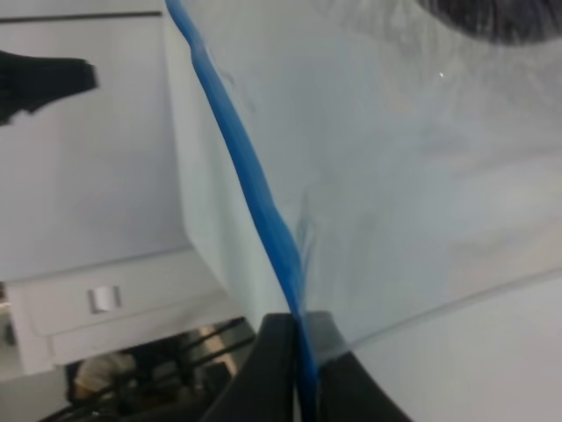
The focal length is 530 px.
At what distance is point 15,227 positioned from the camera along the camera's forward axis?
793mm

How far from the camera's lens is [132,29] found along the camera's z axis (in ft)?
2.394

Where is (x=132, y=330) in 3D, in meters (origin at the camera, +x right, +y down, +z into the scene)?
(-0.376, 0.294, 1.341)

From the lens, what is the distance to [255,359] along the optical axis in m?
0.094

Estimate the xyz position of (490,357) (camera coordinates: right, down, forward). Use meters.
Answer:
(0.097, 0.068, 0.253)

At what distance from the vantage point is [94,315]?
128.5cm

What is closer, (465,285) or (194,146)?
(465,285)

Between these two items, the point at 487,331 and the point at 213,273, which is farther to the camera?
the point at 213,273

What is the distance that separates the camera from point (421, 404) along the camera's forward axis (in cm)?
30.9

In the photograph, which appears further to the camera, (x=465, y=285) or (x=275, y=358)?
(x=465, y=285)

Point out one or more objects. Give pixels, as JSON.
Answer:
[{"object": "zip strip", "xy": [255, 189]}]

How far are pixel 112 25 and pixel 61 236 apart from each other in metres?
0.323

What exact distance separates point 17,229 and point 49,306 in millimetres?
499

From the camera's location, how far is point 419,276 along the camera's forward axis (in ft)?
0.939

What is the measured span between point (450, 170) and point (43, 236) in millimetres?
713

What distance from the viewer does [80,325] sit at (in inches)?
50.43

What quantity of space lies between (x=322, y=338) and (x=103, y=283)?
4.075ft

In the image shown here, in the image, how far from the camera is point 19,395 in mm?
3048
